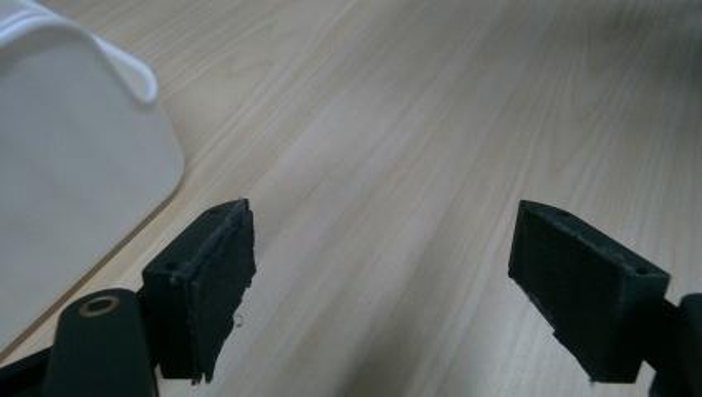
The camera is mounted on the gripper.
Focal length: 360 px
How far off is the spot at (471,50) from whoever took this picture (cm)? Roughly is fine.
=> 22
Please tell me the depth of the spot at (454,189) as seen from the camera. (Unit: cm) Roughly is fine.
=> 17
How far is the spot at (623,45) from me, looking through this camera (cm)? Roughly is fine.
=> 23
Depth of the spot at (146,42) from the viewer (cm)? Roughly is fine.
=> 22
